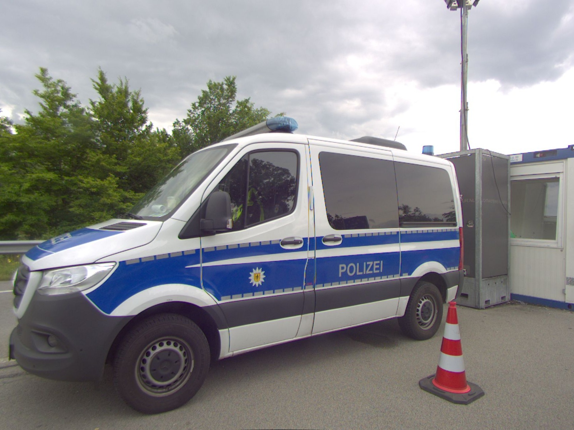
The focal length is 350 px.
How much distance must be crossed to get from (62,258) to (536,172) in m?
7.58

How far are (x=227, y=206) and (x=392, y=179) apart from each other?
7.08 ft

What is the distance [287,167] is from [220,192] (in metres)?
1.61

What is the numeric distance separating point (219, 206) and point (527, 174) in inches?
230

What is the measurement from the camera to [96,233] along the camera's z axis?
2.60 m

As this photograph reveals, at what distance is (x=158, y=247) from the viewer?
2648 mm

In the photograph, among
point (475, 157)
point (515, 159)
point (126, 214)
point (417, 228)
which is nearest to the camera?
point (126, 214)

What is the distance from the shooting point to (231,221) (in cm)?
478

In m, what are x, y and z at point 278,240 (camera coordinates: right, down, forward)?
(-0.08, 0.22, 3.24)

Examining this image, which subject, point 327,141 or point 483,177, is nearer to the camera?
point 327,141

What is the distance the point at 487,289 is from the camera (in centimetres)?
640

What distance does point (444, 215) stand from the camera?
4.78 metres

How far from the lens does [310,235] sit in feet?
11.2

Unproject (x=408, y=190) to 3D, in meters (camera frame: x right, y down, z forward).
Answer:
(1.45, -0.29, 4.24)

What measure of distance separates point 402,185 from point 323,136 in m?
1.61

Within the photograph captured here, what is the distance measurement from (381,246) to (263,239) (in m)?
1.50

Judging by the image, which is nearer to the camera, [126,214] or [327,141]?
[126,214]

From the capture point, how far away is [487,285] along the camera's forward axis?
6.42 metres

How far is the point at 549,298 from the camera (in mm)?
6411

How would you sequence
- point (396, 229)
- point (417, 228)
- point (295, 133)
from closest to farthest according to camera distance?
1. point (295, 133)
2. point (396, 229)
3. point (417, 228)

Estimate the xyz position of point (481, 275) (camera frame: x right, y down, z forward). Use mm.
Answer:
(3452, 1024, 6296)

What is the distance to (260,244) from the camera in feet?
10.6

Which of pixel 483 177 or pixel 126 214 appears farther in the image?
pixel 483 177
